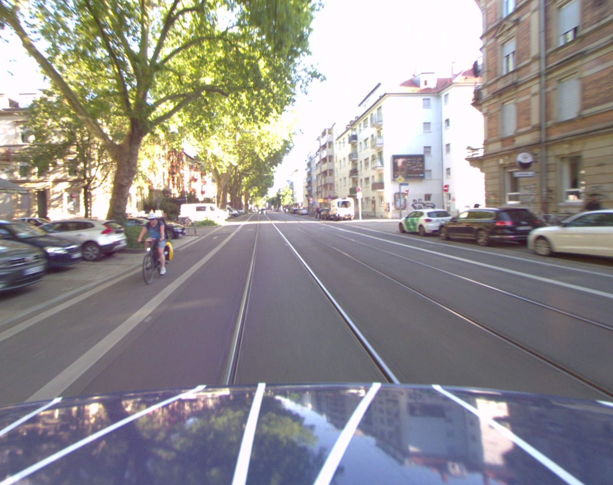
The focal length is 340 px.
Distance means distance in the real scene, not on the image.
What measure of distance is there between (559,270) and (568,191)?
1111 cm

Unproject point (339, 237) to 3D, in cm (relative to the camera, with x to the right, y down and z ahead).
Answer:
(166, -35, 1884)

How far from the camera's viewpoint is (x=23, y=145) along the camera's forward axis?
101 ft

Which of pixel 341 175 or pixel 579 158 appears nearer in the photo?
pixel 579 158

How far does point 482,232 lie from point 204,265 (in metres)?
10.9

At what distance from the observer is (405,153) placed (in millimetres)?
39817

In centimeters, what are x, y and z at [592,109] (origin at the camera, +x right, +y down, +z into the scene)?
(1254, -601, 1650)

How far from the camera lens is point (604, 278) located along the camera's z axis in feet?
29.3

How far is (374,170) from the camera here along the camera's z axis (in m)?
44.9

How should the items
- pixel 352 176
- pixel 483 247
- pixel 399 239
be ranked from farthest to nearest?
1. pixel 352 176
2. pixel 399 239
3. pixel 483 247

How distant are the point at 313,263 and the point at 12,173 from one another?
3104 centimetres

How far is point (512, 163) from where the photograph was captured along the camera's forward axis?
21248 mm

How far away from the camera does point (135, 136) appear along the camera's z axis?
1406cm

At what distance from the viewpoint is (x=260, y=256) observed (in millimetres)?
11738

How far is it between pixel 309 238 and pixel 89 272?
35.3ft

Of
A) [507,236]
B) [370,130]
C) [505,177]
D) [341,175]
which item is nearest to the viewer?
[507,236]

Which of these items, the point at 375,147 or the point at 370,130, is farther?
the point at 370,130

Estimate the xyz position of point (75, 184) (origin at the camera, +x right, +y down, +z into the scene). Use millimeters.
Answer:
(-24215, -5986, 32245)

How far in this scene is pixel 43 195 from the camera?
1300 inches

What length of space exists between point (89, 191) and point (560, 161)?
3530cm

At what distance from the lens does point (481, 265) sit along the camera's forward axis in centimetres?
1058

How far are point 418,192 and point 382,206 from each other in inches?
179

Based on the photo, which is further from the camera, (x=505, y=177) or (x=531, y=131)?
(x=505, y=177)
